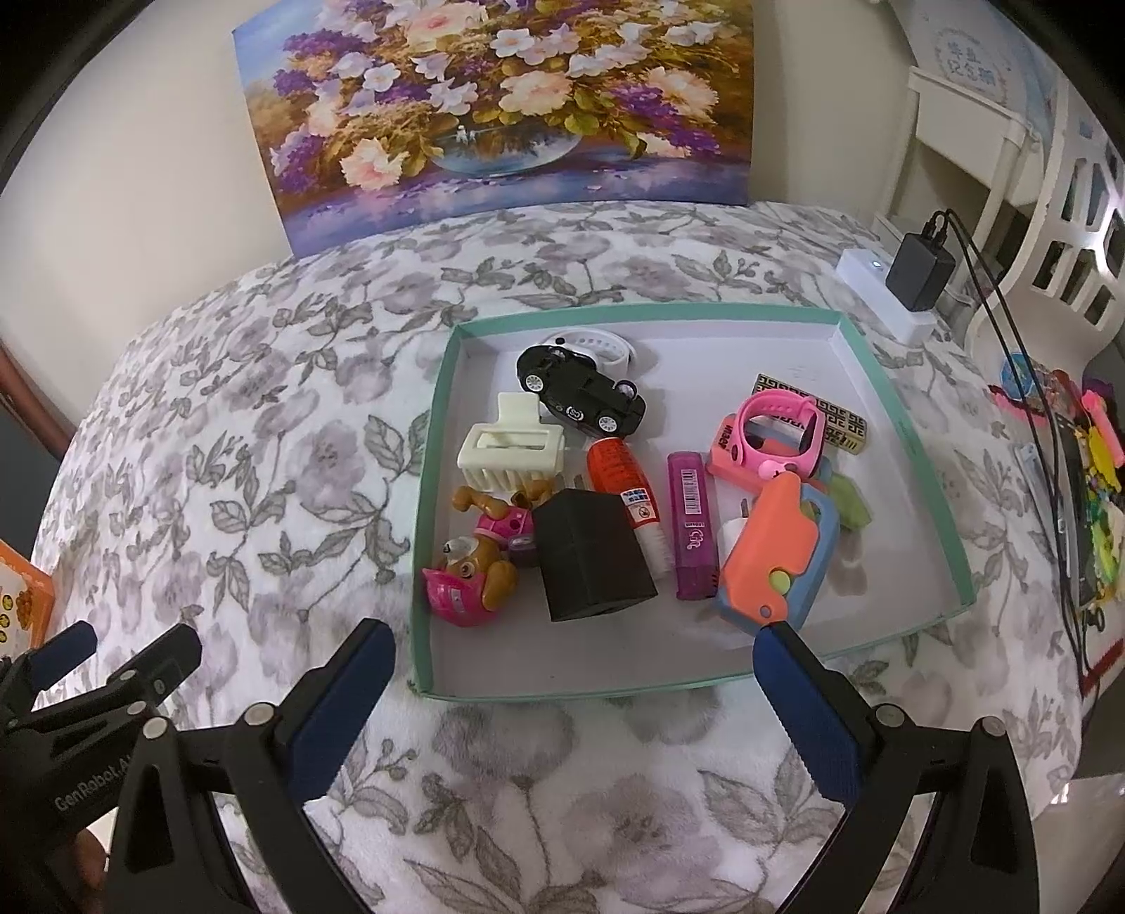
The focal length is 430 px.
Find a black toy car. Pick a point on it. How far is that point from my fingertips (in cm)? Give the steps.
Where the fingertips would meet: pixel (573, 614), depth ≈ 12.9 cm
Black toy car: pixel (579, 391), depth ≈ 22.6 cm
Forward = object depth − fingertip depth = 22.6 − 12.9 = 9.7 cm
Right of the fingertips ≈ 0.4 cm
Down from the fingertips ≈ -9.2 cm
Total distance = √(forward² + right² + down²) = √(9.7² + 0.4² + (-9.2)²) = 13.4 cm
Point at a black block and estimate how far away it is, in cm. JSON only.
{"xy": [590, 555], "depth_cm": 17.0}
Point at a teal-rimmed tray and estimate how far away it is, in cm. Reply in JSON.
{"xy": [427, 492], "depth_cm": 21.5}
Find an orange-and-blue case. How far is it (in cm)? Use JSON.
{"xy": [777, 555], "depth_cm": 16.0}
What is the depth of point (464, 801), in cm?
16.2
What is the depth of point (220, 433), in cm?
29.1
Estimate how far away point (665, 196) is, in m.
0.408
